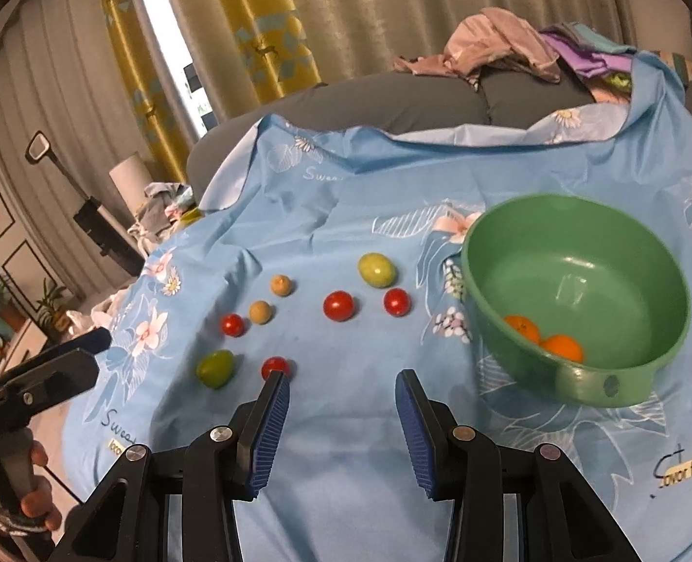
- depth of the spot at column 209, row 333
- Roughly 323 millimetres from the viewpoint.
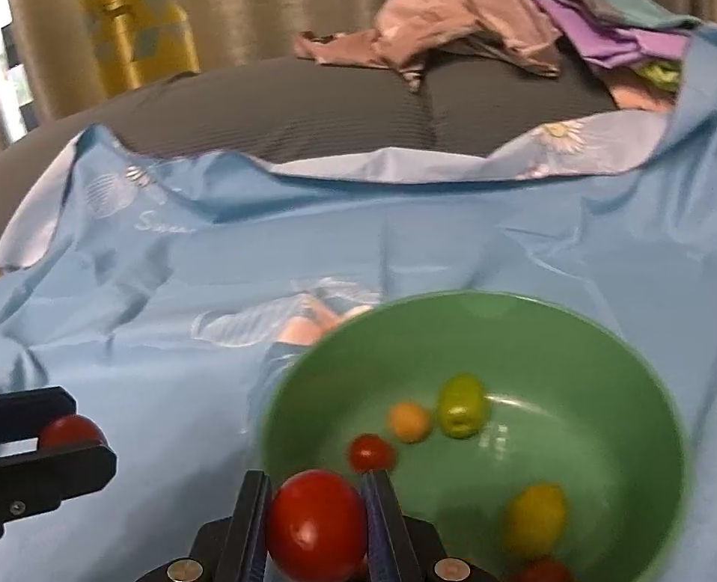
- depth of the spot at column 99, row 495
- Roughly 261 millimetres from the viewpoint.
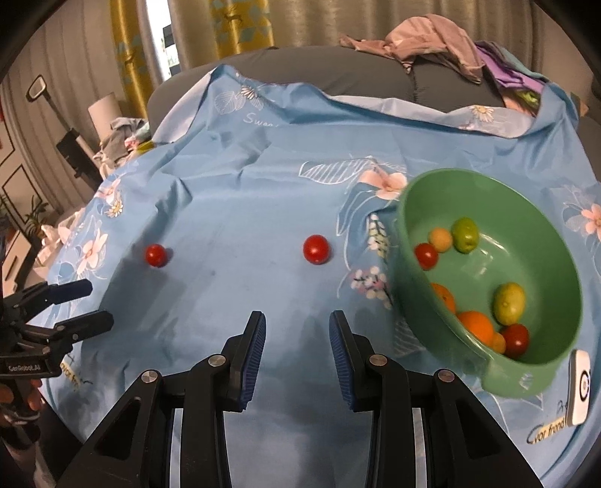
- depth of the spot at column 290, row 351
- Roughly 174 millimetres from the viewpoint.
